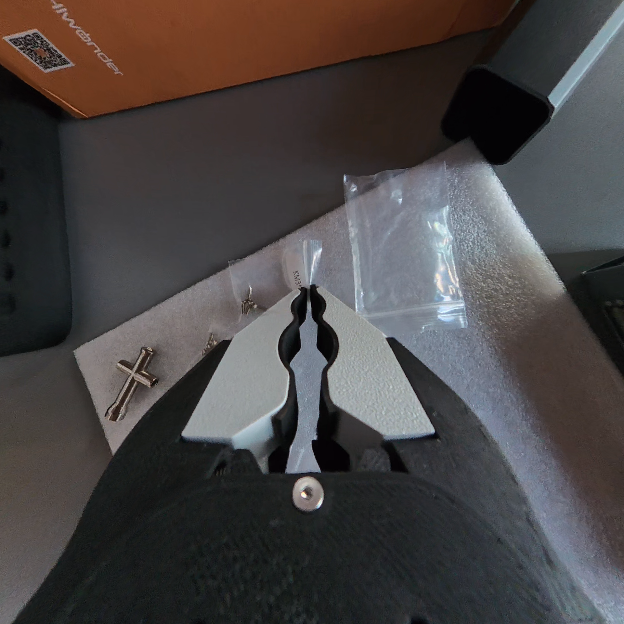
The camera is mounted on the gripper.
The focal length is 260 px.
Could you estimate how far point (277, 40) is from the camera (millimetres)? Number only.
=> 149
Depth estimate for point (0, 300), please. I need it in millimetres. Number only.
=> 165
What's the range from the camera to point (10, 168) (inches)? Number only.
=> 6.6
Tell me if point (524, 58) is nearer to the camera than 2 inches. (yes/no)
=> No.
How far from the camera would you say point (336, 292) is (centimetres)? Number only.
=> 15.6
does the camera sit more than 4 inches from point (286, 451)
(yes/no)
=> Yes.
